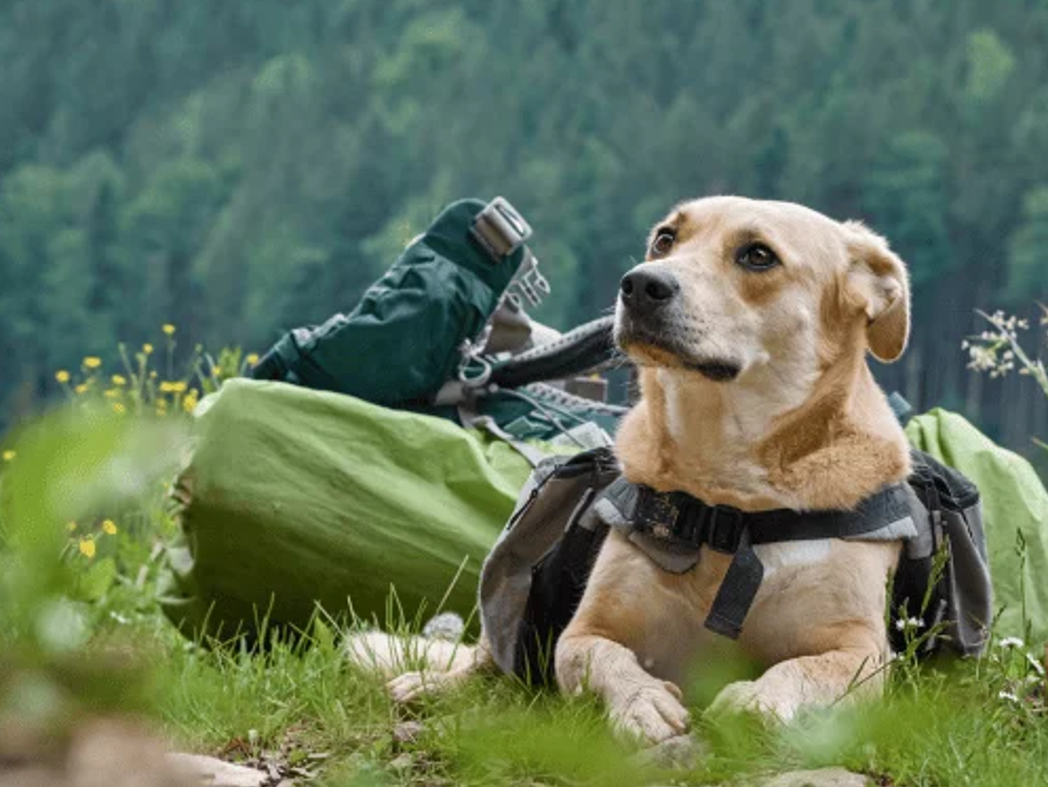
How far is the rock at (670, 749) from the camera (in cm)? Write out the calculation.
Opposite edges: (642, 761), (706, 746)
Physical size ≈ 10.6 cm
Apparent size = √((706 − 642)² + (761 − 746)²) = 66 px
Focal length ≈ 1610 px
Depth = focal length × physical size / apparent size = 1610 × 10.6 / 66 = 258.6 cm
